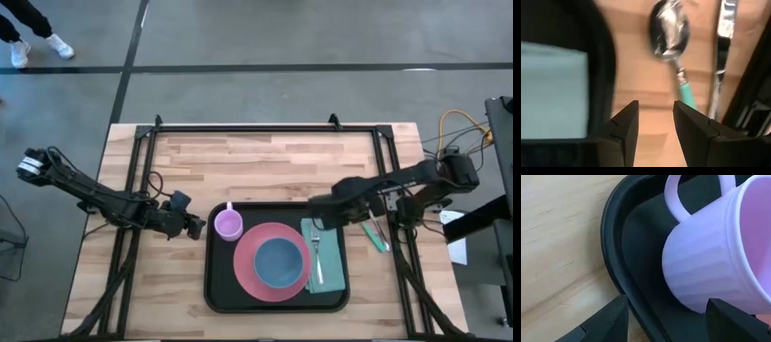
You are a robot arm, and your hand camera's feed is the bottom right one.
**What translation, sideways and vertical only, points the jaws at the mug located at <739, 255>?**
3.7 cm to the right, then 1.9 cm up.

**How much more must the gripper move forward for its fingers to be level with the mug located at <739, 255>?**
1.7 cm.

